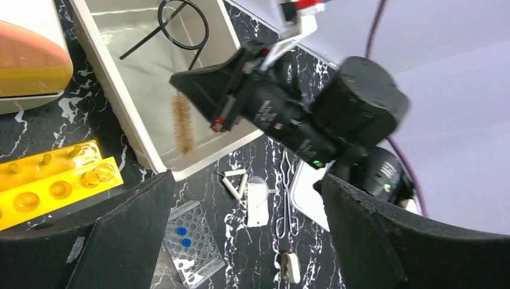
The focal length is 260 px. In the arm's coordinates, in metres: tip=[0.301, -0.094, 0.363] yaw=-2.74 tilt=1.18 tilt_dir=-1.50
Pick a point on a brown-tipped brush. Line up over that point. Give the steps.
Brown-tipped brush: pixel (181, 106)
Spot straight below the gripper: (112, 189)
Error right in the picture ≈ 0.039 m
Error up in the picture ≈ 0.103 m
Picture right, in the arm's axes = (cos(yaw), sin(yaw)) = (cos(-2.74), sin(-2.74)) = (-0.920, -0.391)
Picture up, in the arm's axes = (-sin(yaw), cos(yaw)) = (0.391, -0.920)
Move = error right × picture right + error up × picture up = 0.039 × (-0.920, -0.391) + 0.103 × (0.391, -0.920) = (0.004, -0.110) m
Goal = tip + move = (0.301, -0.094) + (0.004, -0.110) = (0.305, -0.204) m
Length of the move = √(0.004² + (-0.110)²) = 0.110 m
Lined up already (within 0.02 m)? 0.110 ≥ 0.02, so no
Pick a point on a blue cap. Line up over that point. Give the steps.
Blue cap: pixel (186, 242)
Spot straight below the gripper: (112, 189)
Error right in the picture ≈ 0.094 m
Error up in the picture ≈ -0.079 m
Picture right, in the arm's axes = (cos(yaw), sin(yaw)) = (cos(-2.74), sin(-2.74)) = (-0.920, -0.391)
Picture up, in the arm's axes = (-sin(yaw), cos(yaw)) = (0.391, -0.920)
Move = error right × picture right + error up × picture up = 0.094 × (-0.920, -0.391) + (-0.079) × (0.391, -0.920) = (-0.117, 0.036) m
Goal = tip + move = (0.301, -0.094) + (-0.117, 0.036) = (0.184, -0.058) m
Length of the move = √((-0.117)² + 0.036²) = 0.122 m
Lined up already (within 0.02 m)? 0.122 ≥ 0.02, so no
